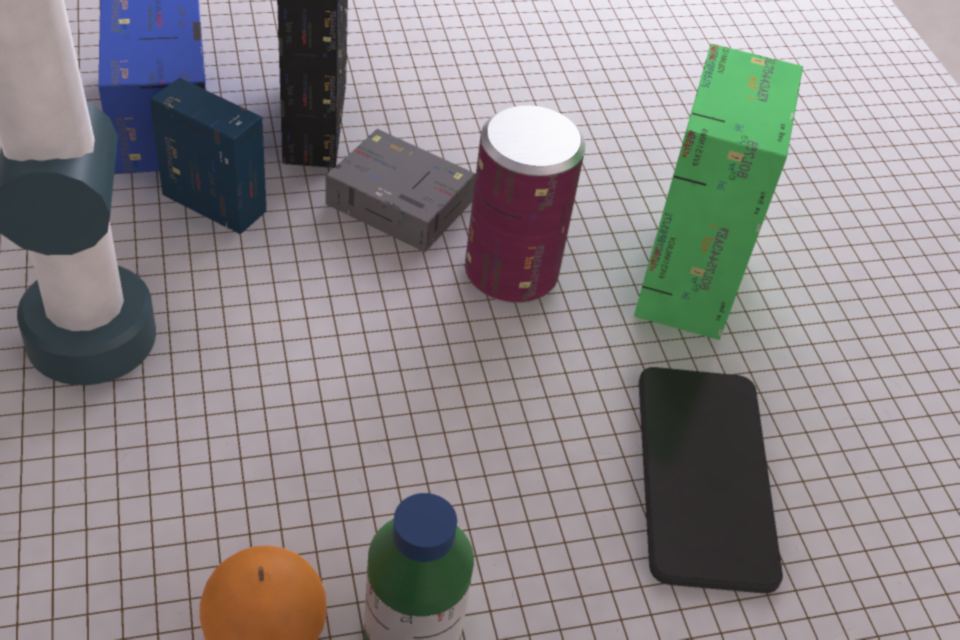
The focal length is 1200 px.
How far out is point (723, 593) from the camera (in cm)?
68.0

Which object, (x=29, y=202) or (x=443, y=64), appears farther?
(x=443, y=64)

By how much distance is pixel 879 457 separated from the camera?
75.7 cm

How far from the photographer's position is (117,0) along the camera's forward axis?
87.5cm

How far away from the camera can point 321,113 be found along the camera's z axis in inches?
33.63

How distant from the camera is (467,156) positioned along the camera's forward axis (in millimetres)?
916

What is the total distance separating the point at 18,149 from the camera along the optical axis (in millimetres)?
616

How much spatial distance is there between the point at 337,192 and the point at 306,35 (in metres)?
0.111

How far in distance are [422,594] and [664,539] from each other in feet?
0.591

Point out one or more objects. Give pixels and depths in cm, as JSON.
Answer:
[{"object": "box", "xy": [210, 154], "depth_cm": 79.5}, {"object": "can", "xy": [522, 202], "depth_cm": 74.5}]

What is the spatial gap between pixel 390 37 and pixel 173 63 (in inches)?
9.22

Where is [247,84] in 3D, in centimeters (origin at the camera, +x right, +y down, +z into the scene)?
(-18.4, -18.6, 95.0)

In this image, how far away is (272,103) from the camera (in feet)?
3.073

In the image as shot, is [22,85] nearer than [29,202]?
Yes

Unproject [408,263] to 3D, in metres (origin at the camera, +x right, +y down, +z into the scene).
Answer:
(-0.050, -0.039, 0.833)

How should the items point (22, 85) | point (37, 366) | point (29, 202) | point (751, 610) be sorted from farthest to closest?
point (37, 366) → point (751, 610) → point (29, 202) → point (22, 85)

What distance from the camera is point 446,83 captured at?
976 mm

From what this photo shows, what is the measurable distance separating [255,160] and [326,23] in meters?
0.103
